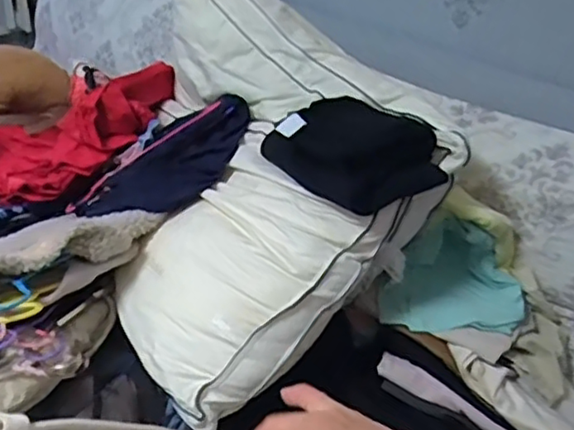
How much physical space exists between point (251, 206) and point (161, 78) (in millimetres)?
527

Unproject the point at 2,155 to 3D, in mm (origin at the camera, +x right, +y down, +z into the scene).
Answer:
(-565, -117, 1256)

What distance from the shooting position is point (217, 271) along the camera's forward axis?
830mm

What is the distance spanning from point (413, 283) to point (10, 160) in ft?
2.661

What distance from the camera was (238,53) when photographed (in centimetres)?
105.1

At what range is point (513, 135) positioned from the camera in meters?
1.011

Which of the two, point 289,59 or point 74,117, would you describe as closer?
point 289,59

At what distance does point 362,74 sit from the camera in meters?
1.036

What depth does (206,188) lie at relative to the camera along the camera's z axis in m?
0.963

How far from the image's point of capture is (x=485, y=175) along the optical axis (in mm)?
993

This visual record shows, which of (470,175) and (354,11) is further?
(354,11)

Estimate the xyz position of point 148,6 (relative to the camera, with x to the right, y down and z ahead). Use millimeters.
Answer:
(-341, -513, 1561)

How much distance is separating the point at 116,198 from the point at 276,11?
16.48 inches

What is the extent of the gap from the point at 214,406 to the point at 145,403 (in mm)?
139

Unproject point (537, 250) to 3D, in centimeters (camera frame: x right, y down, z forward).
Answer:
(37.4, 5.3, 95.5)

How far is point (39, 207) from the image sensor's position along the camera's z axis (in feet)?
3.794

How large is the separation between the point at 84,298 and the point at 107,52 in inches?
37.79

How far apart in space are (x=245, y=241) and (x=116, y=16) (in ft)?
3.409

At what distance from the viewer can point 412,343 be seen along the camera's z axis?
2.988ft

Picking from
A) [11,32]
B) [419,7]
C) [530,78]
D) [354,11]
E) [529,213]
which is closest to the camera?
[529,213]

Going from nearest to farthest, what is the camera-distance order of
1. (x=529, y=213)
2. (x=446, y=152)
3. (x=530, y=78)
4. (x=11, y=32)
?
1. (x=446, y=152)
2. (x=529, y=213)
3. (x=530, y=78)
4. (x=11, y=32)

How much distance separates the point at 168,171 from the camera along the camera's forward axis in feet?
3.410

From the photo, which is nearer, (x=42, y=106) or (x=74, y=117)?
(x=74, y=117)
